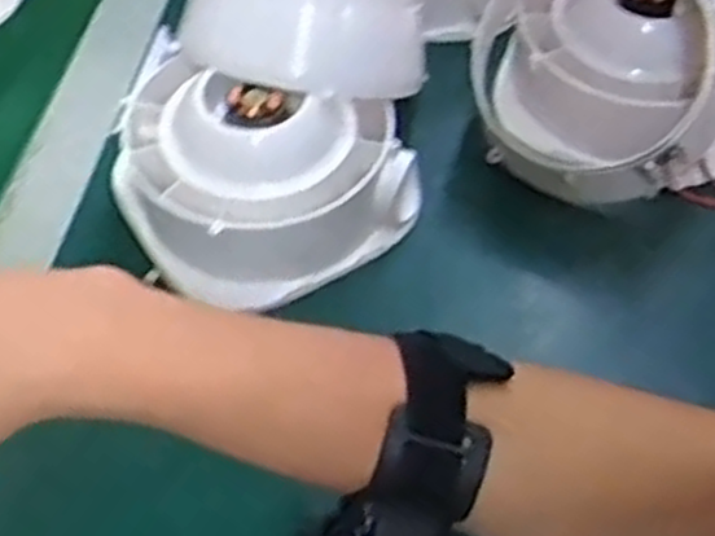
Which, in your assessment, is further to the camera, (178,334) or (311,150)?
(311,150)

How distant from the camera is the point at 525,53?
50.7 centimetres

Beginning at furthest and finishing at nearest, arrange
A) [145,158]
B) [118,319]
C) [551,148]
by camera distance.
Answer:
1. [551,148]
2. [145,158]
3. [118,319]

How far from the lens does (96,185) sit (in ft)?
1.674

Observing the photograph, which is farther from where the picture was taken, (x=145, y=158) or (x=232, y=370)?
(x=145, y=158)

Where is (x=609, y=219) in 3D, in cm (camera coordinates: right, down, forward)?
(12.6, -2.4, 50.2)

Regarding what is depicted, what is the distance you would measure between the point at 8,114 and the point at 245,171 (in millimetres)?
335

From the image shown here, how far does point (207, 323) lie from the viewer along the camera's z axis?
0.336 meters

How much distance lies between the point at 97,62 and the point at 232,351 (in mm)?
298

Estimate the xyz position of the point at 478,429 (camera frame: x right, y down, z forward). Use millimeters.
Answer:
(40, 54, 338)

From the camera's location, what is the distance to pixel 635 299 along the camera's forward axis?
0.499 m

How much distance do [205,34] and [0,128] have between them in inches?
12.72

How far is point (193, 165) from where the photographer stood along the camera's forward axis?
0.462 metres

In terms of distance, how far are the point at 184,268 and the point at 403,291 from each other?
0.361ft

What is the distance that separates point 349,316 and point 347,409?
0.587ft

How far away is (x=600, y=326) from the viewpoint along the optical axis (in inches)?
19.80

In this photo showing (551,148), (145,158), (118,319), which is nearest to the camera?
(118,319)

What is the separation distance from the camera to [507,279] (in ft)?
1.672

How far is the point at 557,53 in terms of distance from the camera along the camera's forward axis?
51.0 cm

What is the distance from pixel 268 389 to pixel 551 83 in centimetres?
25.2

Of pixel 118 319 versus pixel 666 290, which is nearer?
pixel 118 319

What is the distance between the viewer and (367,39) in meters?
0.471

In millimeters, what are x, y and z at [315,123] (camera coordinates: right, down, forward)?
(-20, -67, 469)
